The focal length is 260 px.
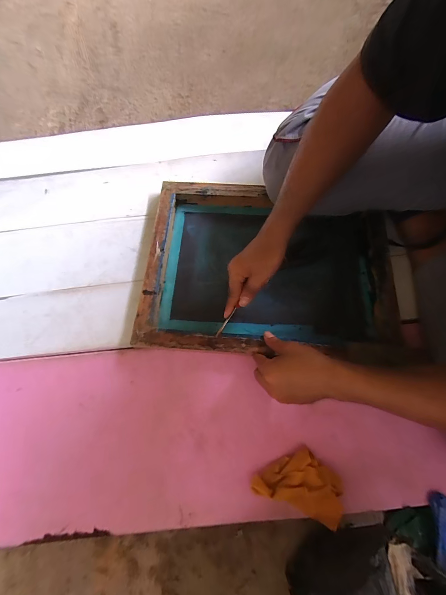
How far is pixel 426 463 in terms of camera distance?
1.318ft

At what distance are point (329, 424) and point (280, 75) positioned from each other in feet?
2.827

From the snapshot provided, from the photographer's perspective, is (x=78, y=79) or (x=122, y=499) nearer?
(x=122, y=499)

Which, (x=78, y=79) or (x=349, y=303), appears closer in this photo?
(x=349, y=303)

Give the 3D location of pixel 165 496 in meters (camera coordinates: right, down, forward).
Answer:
(-0.088, 0.302, 0.403)

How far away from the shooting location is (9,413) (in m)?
0.448

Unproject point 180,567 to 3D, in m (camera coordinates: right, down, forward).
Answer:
(-0.063, 0.396, 0.389)

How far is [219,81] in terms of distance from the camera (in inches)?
28.52

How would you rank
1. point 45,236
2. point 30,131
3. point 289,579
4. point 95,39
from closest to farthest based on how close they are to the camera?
point 289,579, point 45,236, point 30,131, point 95,39

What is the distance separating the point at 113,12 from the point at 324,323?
1125 mm

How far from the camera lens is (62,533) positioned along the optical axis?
1.268 feet

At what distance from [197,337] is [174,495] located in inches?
9.41

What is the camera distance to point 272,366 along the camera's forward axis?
0.375 meters

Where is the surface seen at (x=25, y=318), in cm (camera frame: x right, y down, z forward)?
(-37.6, 4.1, 50.5)

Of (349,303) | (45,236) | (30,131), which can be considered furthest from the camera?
(30,131)

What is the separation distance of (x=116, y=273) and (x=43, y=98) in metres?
0.583

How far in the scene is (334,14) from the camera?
0.773 meters

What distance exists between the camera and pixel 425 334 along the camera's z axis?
1.501 ft

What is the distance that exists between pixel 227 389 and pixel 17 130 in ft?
2.753

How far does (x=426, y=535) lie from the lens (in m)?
0.383

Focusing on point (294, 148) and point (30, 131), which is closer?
point (294, 148)

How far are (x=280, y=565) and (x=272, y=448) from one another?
0.498 feet

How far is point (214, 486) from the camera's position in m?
0.406
